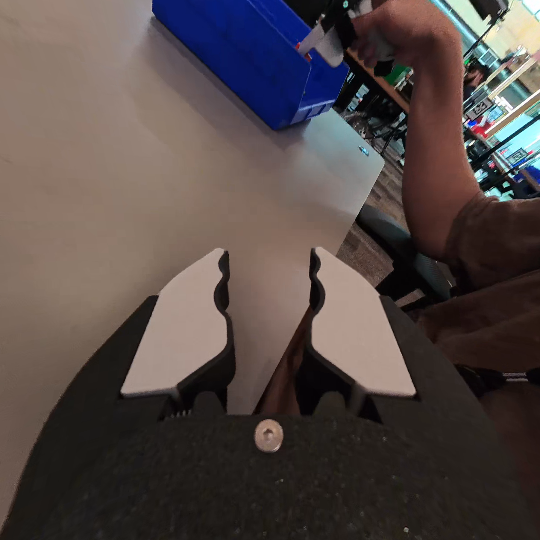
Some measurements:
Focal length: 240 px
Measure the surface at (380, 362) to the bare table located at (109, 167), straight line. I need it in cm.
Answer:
24.2 cm
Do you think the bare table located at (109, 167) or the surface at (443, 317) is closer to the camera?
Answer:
the bare table located at (109, 167)
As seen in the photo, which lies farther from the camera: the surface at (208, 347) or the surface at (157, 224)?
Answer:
the surface at (157, 224)
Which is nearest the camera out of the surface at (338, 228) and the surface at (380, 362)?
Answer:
the surface at (380, 362)
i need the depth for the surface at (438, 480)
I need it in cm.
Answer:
4.3 cm
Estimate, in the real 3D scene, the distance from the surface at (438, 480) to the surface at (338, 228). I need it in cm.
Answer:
32.3 cm
